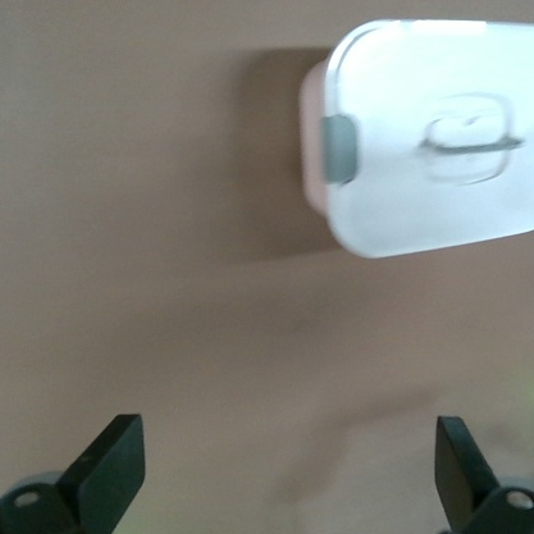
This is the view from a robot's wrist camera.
Measured along the approach axis, the fingertips are short of the box located at x=443, y=136 by 38.1 cm.
The left/right gap between the gripper fingers and the box located at x=443, y=136 measures 14.1 cm to the right.
To line up on the box located at x=443, y=136, the camera view shows the gripper should go up.
